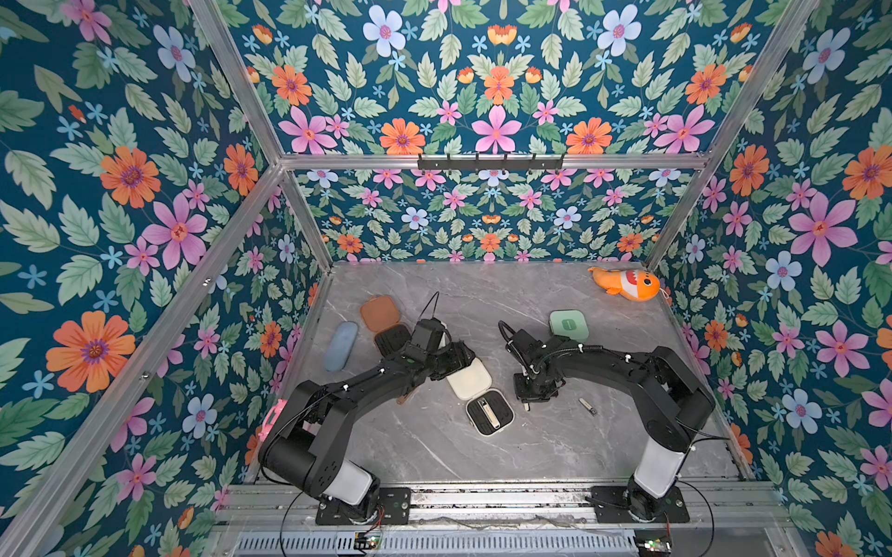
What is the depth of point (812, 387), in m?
0.693
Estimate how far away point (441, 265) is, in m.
1.242
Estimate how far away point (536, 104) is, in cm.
84.3
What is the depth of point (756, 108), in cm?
81.9
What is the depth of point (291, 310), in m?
1.053
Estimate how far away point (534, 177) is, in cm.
101.0
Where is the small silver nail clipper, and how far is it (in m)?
(590, 409), 0.887 m
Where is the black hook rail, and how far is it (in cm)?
(533, 164), 93.6 cm
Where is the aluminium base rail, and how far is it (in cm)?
(553, 508), 76.1 cm
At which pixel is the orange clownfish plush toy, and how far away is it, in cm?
(633, 284), 106.0 cm
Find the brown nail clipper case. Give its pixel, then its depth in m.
(380, 312), 1.071 m
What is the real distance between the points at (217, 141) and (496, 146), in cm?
65.8
